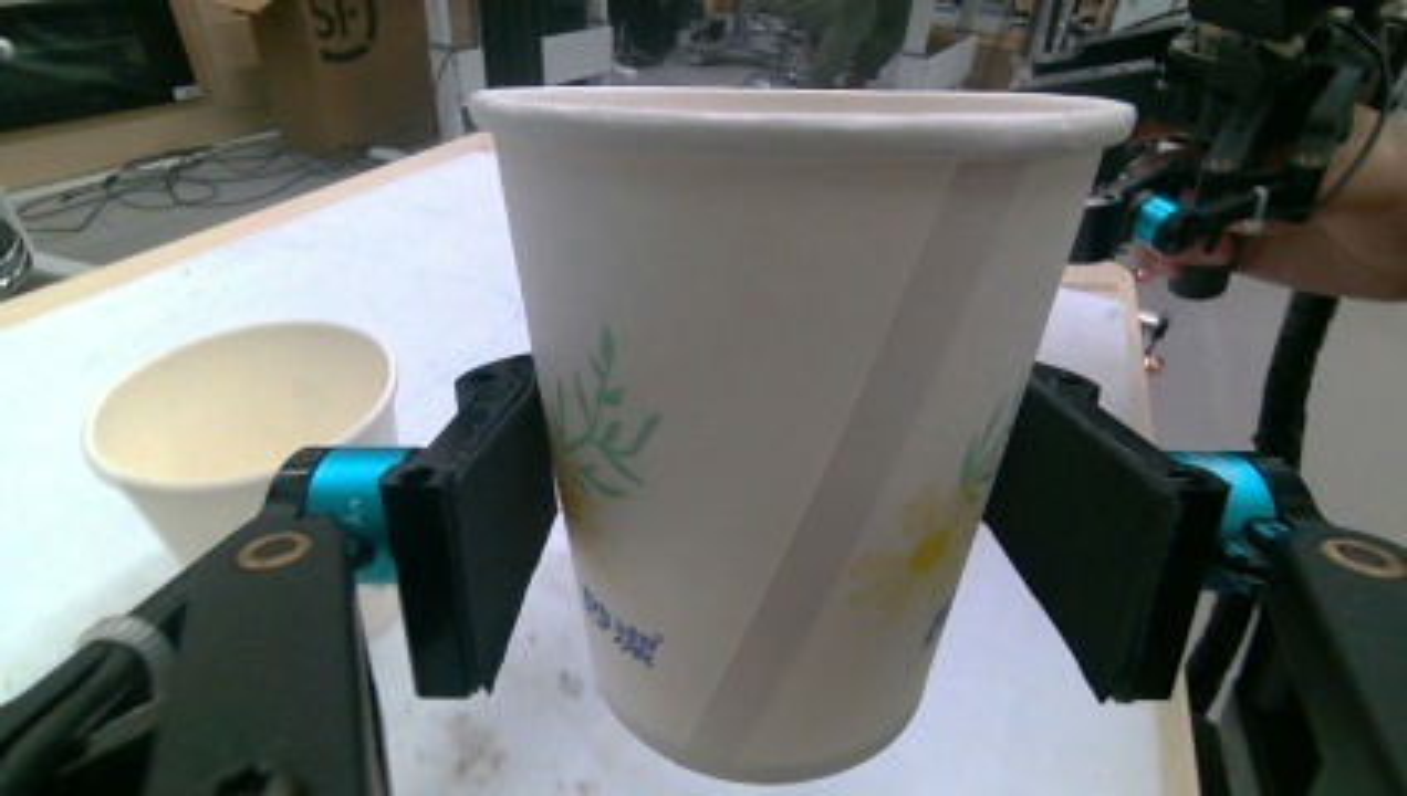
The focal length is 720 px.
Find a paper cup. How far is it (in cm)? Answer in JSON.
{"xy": [267, 389], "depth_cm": 21.5}
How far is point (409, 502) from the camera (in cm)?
7.0
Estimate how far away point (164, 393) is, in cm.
19.4
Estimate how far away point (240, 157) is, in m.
2.306
